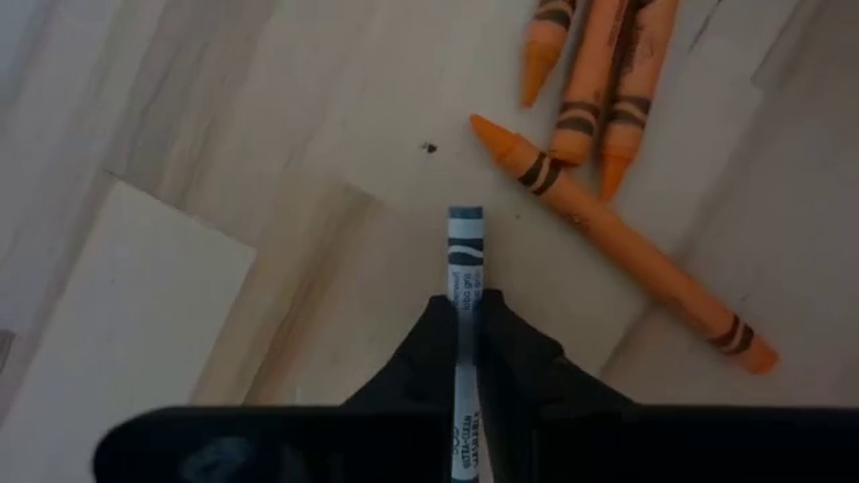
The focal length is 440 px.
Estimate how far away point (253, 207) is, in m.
0.095
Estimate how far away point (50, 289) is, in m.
0.098
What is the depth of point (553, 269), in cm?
9.6
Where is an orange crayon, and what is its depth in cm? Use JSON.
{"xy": [526, 163], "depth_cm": 8.7}
